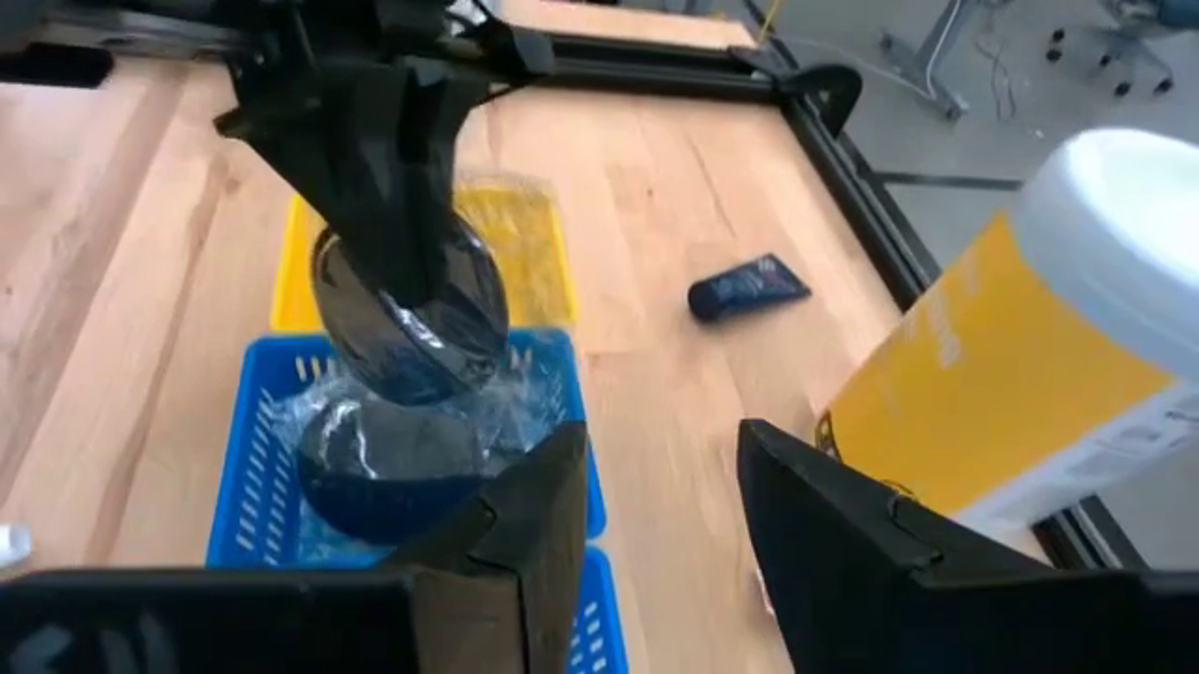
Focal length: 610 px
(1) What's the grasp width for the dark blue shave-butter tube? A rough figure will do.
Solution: 33 millimeters.
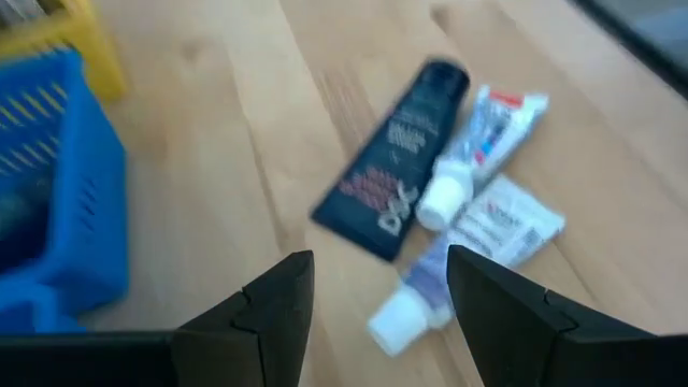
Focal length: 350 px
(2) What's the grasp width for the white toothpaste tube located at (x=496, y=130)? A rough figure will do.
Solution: 24 millimeters.
